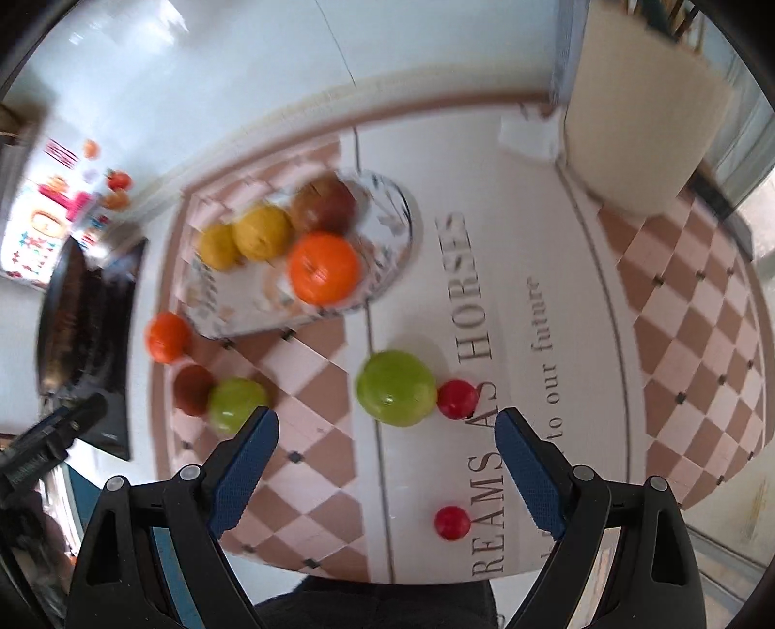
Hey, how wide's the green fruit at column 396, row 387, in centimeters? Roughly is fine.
Roughly 6 cm.
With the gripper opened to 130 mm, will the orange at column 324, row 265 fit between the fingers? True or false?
True.
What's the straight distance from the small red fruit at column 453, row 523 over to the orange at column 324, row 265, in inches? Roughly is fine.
Roughly 9 in.
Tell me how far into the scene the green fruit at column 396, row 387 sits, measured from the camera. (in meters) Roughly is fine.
Roughly 0.20 m.
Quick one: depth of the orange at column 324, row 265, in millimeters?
Roughly 230 mm.
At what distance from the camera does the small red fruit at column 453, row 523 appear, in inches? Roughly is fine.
Roughly 8 in.
